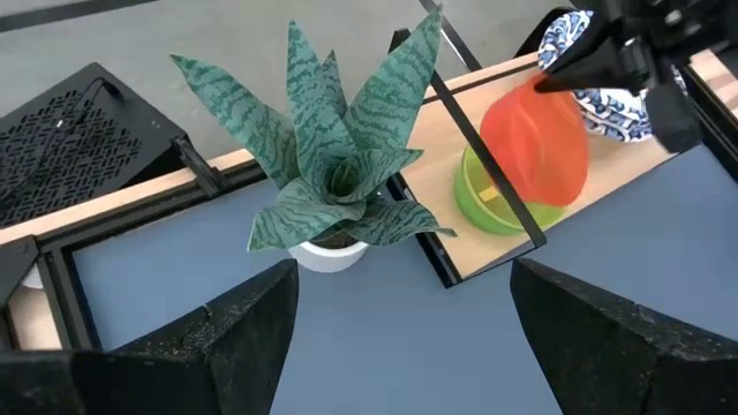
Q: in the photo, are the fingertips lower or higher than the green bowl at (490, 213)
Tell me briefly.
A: In the photo, the fingertips appear lower than the green bowl at (490, 213).
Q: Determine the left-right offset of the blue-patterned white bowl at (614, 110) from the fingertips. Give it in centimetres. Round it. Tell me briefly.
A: Best guess: 27 centimeters right.
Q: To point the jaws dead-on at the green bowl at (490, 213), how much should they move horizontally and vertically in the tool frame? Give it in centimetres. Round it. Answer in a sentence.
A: Move the gripper 11 centimeters right and 7 centimeters down.
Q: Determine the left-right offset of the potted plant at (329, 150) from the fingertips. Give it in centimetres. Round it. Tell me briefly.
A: Best guess: 4 centimeters left.
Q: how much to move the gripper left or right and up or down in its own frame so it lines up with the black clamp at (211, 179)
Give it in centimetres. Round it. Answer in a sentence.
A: Shift 18 centimeters left and 4 centimeters down.
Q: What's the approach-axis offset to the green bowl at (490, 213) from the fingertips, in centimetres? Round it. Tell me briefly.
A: Looks like 25 centimeters.
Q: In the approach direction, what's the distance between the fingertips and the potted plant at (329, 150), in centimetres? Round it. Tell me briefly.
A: Roughly 17 centimeters ahead of the tips.
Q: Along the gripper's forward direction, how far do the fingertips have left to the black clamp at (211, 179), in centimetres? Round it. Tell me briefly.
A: Looks like 28 centimeters.
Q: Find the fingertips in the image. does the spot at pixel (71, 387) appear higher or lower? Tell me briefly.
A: In the image, the spot at pixel (71, 387) appears lower than the fingertips.
